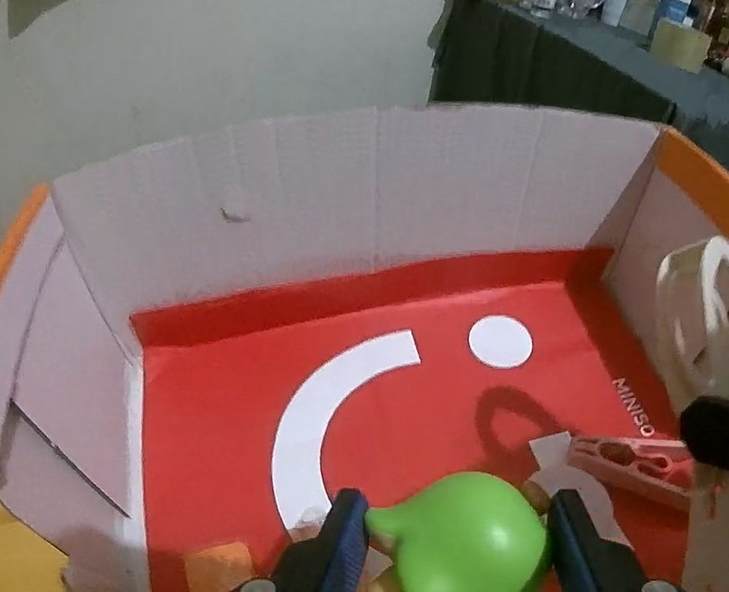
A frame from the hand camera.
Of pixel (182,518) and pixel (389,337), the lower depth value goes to pixel (182,518).
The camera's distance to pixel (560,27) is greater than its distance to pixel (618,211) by 426 millimeters.
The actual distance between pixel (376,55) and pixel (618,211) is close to 894 millimeters.
